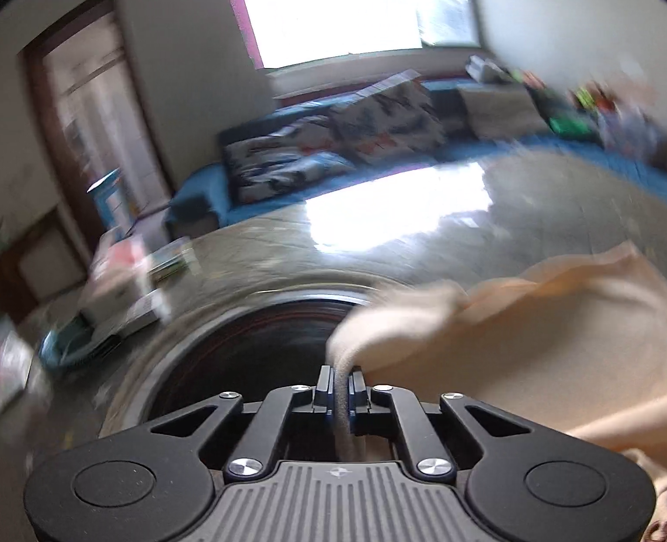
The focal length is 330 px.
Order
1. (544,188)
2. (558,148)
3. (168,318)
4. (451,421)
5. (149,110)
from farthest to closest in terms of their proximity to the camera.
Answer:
(149,110)
(558,148)
(544,188)
(168,318)
(451,421)

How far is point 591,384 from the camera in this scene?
0.471 feet

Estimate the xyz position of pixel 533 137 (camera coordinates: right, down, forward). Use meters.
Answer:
(1.235, -0.862, 1.623)

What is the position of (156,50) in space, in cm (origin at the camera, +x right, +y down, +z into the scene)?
(-104.9, -134.1, 138.3)

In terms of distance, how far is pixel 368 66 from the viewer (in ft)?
7.431

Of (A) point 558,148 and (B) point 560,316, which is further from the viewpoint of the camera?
(A) point 558,148

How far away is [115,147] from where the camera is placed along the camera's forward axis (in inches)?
123.07

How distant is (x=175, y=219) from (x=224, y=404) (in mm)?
1234

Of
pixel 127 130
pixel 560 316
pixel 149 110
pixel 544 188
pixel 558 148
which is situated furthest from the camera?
pixel 127 130

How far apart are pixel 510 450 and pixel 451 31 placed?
3329mm

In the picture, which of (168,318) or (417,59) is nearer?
(168,318)

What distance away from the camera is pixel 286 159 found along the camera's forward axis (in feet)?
5.325

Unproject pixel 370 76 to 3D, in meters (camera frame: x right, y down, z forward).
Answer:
(0.289, -1.597, 2.302)

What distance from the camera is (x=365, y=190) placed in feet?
1.523

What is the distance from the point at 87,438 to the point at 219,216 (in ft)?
3.583

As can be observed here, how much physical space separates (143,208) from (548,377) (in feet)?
14.090

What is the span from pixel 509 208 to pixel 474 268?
0.451 feet

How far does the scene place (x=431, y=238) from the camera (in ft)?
1.054

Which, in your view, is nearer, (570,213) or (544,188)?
(570,213)

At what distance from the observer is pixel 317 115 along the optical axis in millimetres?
1726

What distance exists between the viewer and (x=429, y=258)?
0.293m

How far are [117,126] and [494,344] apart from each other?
14.787ft

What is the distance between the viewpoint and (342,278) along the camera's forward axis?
0.297 metres
